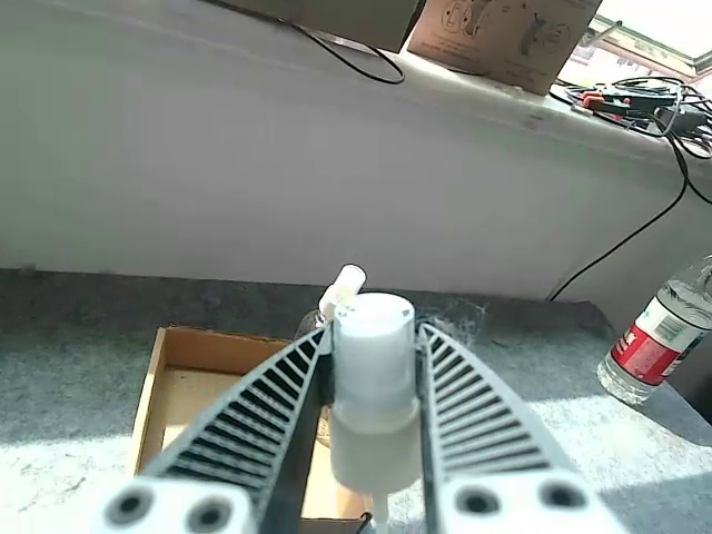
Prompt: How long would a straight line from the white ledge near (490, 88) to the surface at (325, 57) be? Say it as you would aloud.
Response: seventeen centimetres

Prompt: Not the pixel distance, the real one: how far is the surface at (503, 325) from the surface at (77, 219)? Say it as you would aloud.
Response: fifty centimetres

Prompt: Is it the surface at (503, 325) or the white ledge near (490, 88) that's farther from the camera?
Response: the surface at (503, 325)

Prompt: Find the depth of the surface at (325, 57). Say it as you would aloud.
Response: forty centimetres

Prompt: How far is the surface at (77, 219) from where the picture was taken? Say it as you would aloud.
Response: forty-five centimetres

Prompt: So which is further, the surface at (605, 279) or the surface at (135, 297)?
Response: the surface at (605, 279)

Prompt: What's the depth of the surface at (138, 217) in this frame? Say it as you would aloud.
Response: forty-seven centimetres

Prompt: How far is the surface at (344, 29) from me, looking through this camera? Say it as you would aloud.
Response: thirty-eight centimetres

